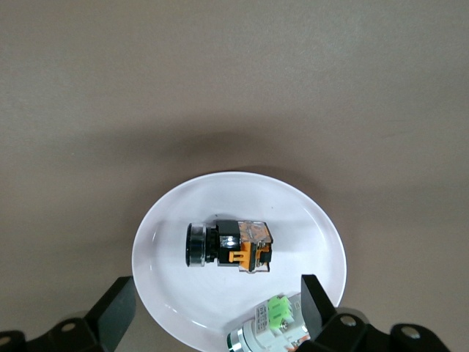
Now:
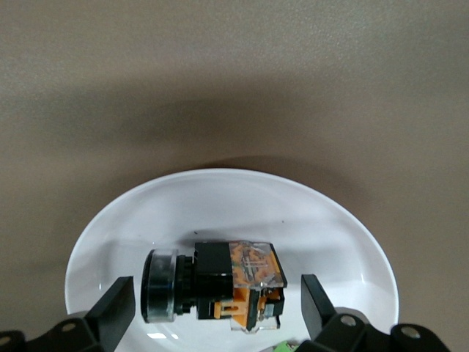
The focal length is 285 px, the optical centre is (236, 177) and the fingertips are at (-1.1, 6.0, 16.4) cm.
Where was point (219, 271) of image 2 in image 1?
[232, 234]
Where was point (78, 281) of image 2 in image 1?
[141, 246]
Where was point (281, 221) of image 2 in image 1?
[271, 207]
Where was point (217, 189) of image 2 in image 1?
[230, 185]
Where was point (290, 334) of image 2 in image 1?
[276, 278]
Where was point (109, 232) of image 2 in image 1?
[162, 214]
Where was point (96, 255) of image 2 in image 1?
[152, 230]
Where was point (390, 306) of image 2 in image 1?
[340, 260]
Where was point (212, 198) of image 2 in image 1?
[227, 191]
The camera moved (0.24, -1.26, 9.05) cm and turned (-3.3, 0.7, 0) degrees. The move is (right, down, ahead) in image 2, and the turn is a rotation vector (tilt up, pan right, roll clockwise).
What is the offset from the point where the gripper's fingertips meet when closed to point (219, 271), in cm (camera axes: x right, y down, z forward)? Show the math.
In image 1: (232, 234)
Lens distortion: small
Corrected for the turn = (232, 234) rotated by (3.3, -0.7, 0) degrees = (229, 217)
Parallax in y = 217 - 271 = -54 px
Pixels from centre = 217 - 177 = 40 px
Depth = (focal length · move down - pixels from centre · move ahead) / parallax = (285 · (-1.26) - 40 · 9.05) / (-54) = (-359.1 - 362) / (-54) = -721.1 / (-54) = 13.4 cm
Right of the camera = (x - centre x) · depth / focal length = (219 - 236) · 13.4 / 285 = -0.8 cm
Down from the camera = (y - centre y) · depth / focal length = (271 - 177) · 13.4 / 285 = 4.4 cm
Offset = (right, down, depth) - fingertips = (-0.8, 4.4, 13.4) - (-1.1, 6.0, 16.4) = (0.3, -1.6, -3.0) cm
Between the fingers? no
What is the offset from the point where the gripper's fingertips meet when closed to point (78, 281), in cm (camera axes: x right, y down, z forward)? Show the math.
In image 1: (141, 246)
Lens distortion: small
Corrected for the turn = (141, 246) rotated by (3.3, -0.7, 0) degrees = (138, 229)
Parallax in x = 138 - 78 = 60 px
Pixels from centre = 138 - 236 = -98 px
Depth = (focal length · move right - pixels from centre · move ahead) / parallax = (285 · 0.24 - (-98) · 9.05) / 60 = (68.4 - (-886.9)) / 60 = 955.3 / 60 = 15.9 cm
Right of the camera = (x - centre x) · depth / focal length = (78 - 236) · 15.9 / 285 = -8.8 cm
Down from the camera = (y - centre y) · depth / focal length = (281 - 177) · 15.9 / 285 = 5.8 cm
Offset = (right, down, depth) - fingertips = (-8.8, 5.8, 15.9) - (-1.1, 6.0, 16.4) = (-7.7, -0.2, -0.5) cm
Between the fingers? no
